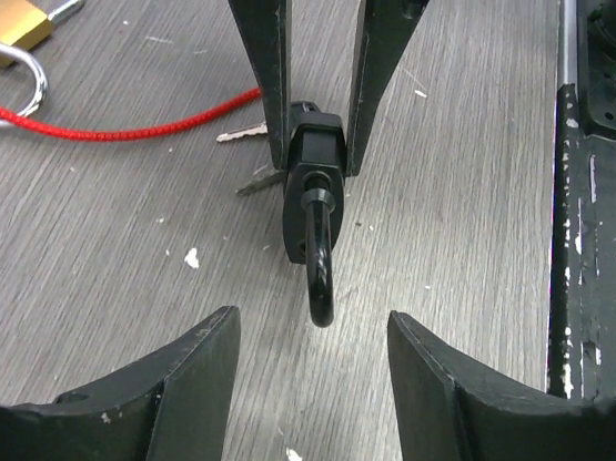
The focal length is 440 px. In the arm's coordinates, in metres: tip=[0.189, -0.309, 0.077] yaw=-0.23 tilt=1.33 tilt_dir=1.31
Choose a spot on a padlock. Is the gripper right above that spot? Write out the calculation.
Padlock: pixel (13, 22)
Going straight down, the gripper lands at: (312, 317)
Error right in the image ≈ -0.167 m
Error up in the image ≈ 0.178 m
Image right, in the arm's axes = (cos(yaw), sin(yaw)) = (cos(-0.23), sin(-0.23)) = (0.974, -0.228)
Image up, in the arm's axes = (-sin(yaw), cos(yaw)) = (0.228, 0.974)
Move = error right × image right + error up × image up = -0.167 × (0.974, -0.228) + 0.178 × (0.228, 0.974) = (-0.122, 0.211) m
Goal = tip + move = (0.189, -0.309) + (-0.122, 0.211) = (0.067, -0.098) m
Length of the move = √((-0.122)² + 0.211²) = 0.244 m
Lined up (within 0.02 m)? 0.244 ≥ 0.02, so no
